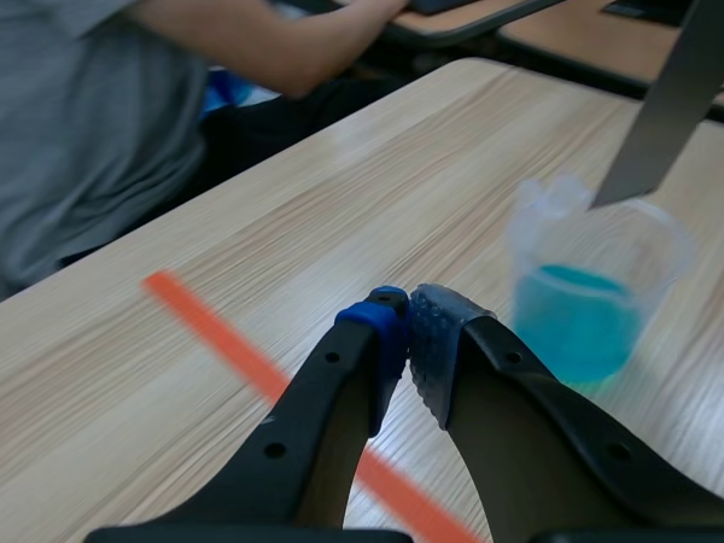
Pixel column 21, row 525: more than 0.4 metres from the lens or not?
No

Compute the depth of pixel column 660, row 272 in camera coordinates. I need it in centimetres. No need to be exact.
About 27 centimetres

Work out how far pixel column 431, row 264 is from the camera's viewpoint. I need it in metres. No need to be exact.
About 0.38 metres

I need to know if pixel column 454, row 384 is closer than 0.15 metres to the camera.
Yes

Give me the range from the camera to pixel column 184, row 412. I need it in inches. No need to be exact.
About 11 inches

